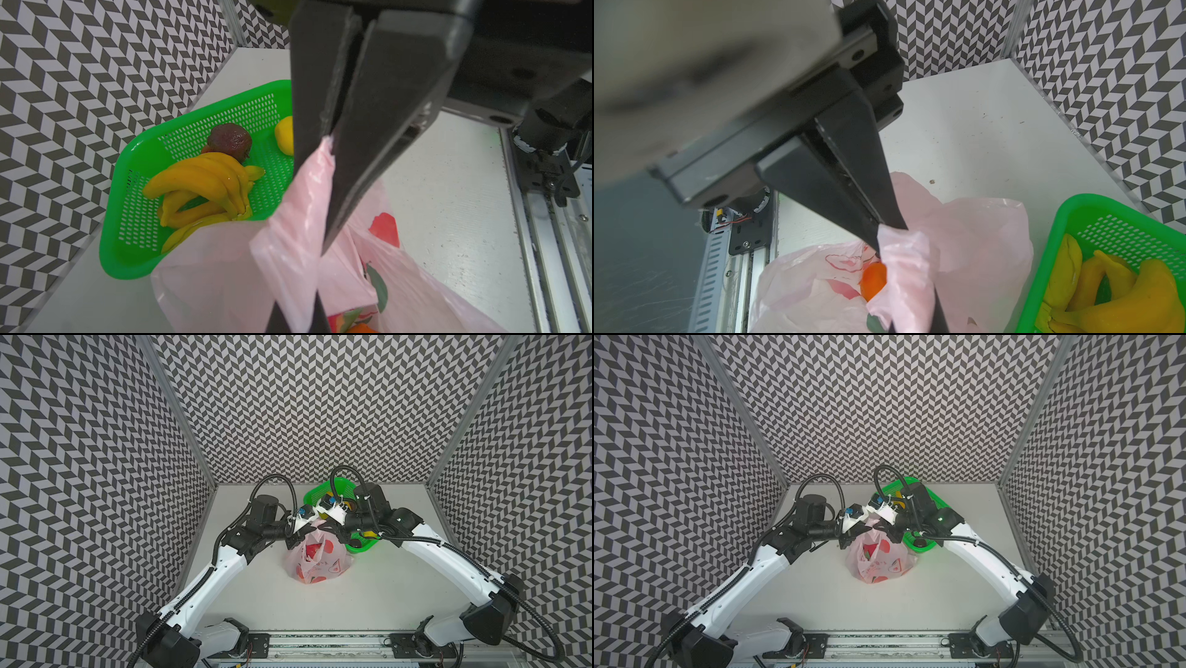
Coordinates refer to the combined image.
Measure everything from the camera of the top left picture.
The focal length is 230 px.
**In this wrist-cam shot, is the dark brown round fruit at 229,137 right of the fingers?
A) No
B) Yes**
A

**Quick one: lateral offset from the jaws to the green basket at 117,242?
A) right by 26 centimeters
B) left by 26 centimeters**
B

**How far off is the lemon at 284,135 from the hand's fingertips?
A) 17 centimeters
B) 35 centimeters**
B

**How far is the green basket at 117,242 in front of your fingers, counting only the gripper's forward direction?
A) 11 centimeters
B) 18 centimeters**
B

